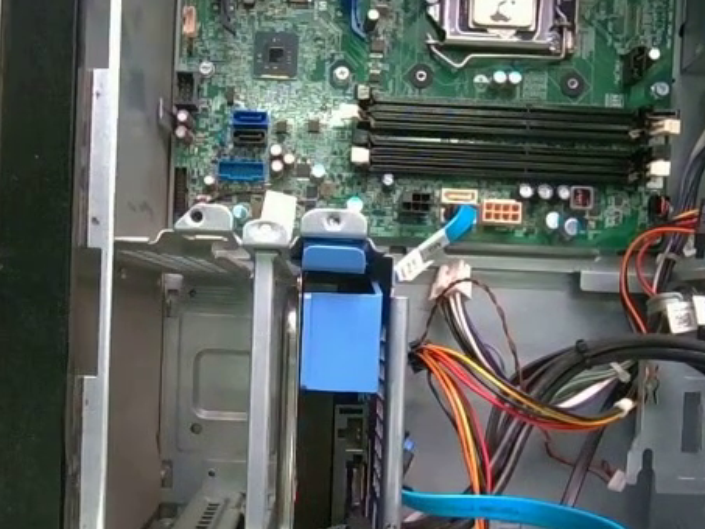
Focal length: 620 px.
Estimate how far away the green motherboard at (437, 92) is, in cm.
31.0
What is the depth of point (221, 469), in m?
0.322
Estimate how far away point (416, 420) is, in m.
0.321
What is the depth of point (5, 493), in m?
0.149
